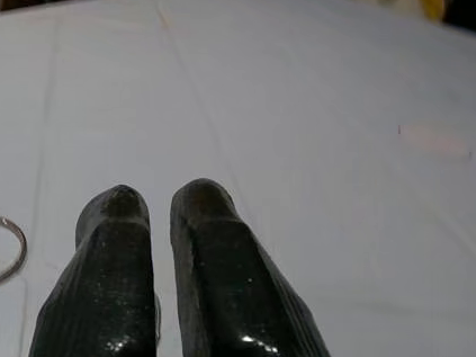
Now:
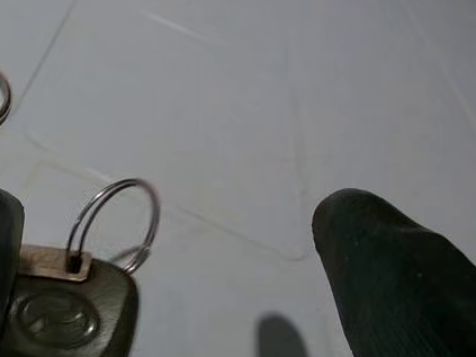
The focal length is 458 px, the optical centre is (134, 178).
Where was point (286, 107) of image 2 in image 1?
[233, 176]
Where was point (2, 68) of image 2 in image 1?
[12, 217]
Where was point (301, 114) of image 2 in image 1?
[246, 177]
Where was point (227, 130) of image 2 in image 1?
hidden
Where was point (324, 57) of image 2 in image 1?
[252, 124]
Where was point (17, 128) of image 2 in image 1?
[38, 260]
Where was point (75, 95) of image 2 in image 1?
[72, 220]
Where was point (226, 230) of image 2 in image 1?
hidden
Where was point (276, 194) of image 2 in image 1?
hidden
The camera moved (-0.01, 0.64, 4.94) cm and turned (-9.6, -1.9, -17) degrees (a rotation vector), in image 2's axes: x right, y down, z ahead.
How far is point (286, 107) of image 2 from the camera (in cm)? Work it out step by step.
Same point in image 1: (233, 176)
Lens distortion: small
With the camera's turn undone = (233, 176) rotated by (9.6, 1.9, 17) degrees = (257, 131)
Shift in x = 257 - 286 = -29 px
Pixels from centre = 257 - 134 = 123 px
Depth = (focal length * move right - pixels from centre * move ahead) / shift = (458 * (-0.01) - 123 * 4.94) / (-29) = (-4.58 - 607.62) / (-29) = -612.2 / (-29) = 21.1 cm
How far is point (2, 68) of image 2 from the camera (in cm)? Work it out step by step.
Same point in image 1: (12, 217)
Lens distortion: small
With the camera's turn undone = (12, 217) rotated by (9.6, 1.9, 17) degrees = (33, 106)
Shift in y = 106 - 68 = 38 px
Pixels from centre = 106 - 178 = -72 px
Depth = (focal length * move down - pixels from centre * move ahead) / shift = (458 * 0.64 - (-72) * 4.94) / 38 = (293.12 - (-355.68)) / 38 = 648.8 / 38 = 17.1 cm
